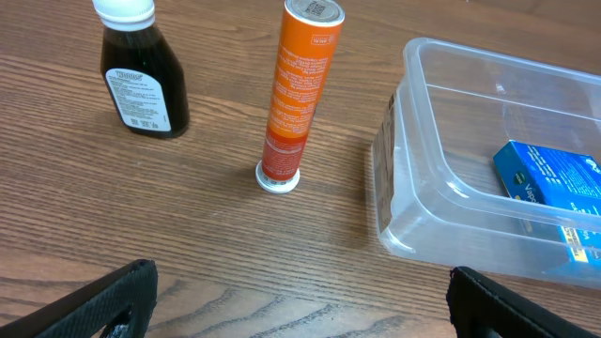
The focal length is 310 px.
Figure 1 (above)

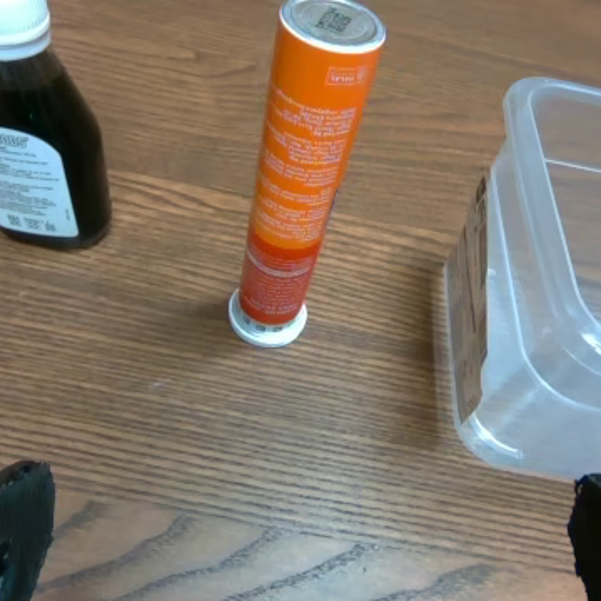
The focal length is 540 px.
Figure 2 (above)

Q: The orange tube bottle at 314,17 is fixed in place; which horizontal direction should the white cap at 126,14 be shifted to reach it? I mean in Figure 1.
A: right
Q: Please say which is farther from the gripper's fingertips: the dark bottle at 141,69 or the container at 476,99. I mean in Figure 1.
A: the container
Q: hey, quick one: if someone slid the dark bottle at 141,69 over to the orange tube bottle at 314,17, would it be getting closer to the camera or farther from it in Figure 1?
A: closer
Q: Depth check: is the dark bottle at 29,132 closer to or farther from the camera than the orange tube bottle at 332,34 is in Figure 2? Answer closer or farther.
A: farther
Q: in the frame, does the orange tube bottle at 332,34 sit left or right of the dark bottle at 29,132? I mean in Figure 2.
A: right
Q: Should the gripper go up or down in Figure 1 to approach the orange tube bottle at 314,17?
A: up
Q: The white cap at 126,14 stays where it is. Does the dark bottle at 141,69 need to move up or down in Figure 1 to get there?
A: up
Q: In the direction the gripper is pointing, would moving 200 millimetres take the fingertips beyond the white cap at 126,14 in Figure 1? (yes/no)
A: yes
